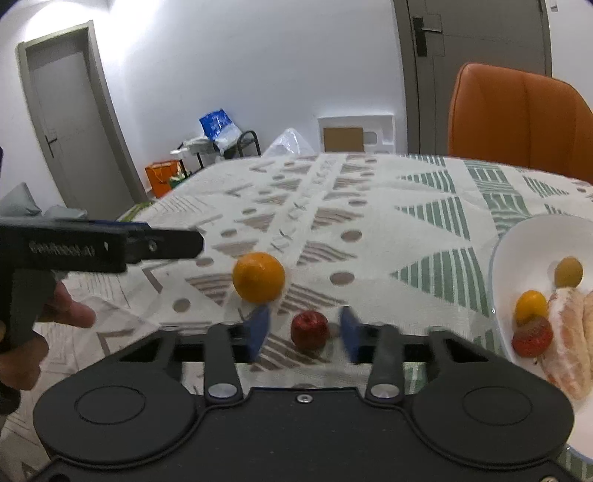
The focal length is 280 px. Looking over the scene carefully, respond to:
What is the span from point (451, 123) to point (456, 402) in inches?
22.27

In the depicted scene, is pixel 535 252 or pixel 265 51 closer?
pixel 535 252

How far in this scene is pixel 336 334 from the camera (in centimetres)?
16.9

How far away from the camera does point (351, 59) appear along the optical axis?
4.180 ft

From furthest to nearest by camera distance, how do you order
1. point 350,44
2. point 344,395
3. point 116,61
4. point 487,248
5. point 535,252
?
point 116,61 > point 350,44 > point 487,248 > point 535,252 > point 344,395

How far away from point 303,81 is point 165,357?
1.72m

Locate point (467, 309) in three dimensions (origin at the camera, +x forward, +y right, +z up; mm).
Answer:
(158, 109, -43)

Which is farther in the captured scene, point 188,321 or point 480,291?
point 188,321

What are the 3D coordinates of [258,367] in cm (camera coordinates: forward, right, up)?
(15.9, -2.9, -7.7)

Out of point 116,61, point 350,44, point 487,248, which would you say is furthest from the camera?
point 116,61

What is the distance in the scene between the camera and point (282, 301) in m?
0.20

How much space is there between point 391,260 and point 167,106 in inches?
93.43

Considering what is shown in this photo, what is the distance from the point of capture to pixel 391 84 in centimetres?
128.5

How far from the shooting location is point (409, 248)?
0.21m

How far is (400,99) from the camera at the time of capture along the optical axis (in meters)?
1.32

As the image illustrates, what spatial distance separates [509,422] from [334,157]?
414mm

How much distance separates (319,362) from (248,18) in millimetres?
1889

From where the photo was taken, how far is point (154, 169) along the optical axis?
2.17m

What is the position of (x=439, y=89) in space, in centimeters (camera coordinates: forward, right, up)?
(119.0, 72.6, 83.4)

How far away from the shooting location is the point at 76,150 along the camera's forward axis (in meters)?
1.73

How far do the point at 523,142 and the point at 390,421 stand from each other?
2.328ft

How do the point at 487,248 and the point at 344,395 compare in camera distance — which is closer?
the point at 344,395

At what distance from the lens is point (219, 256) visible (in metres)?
0.25
